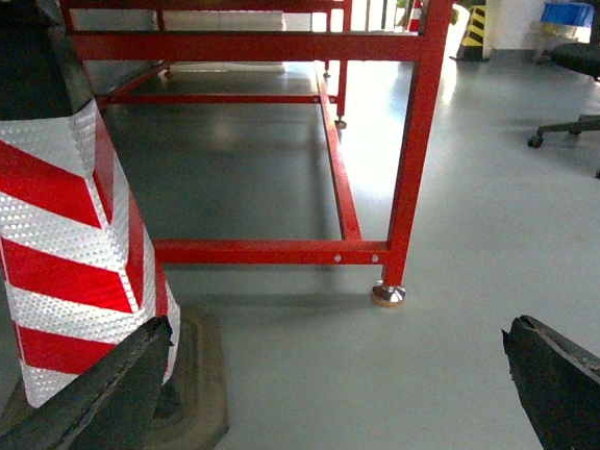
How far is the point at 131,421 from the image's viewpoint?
8.0cm

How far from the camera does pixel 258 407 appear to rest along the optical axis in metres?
0.721

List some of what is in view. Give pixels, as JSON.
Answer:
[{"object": "office chair", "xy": [592, 69]}]

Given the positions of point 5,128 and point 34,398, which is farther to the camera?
point 34,398

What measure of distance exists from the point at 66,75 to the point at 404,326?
75.7cm

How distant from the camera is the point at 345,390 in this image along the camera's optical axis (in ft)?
2.490

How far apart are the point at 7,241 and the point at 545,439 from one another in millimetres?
576

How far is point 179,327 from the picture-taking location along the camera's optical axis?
0.820 metres

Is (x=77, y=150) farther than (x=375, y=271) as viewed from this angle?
No

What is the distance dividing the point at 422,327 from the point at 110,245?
0.652 meters

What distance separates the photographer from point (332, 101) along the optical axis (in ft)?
6.975

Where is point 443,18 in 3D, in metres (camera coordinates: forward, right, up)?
(0.654, 0.221, 0.321)

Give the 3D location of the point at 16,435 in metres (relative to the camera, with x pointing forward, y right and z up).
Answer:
(0.062, -0.043, -0.032)

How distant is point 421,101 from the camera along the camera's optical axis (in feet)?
2.371

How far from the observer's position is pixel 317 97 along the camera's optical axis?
2325 millimetres

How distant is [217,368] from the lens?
0.763 meters

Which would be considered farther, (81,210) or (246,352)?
(246,352)

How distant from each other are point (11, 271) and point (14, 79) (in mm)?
230
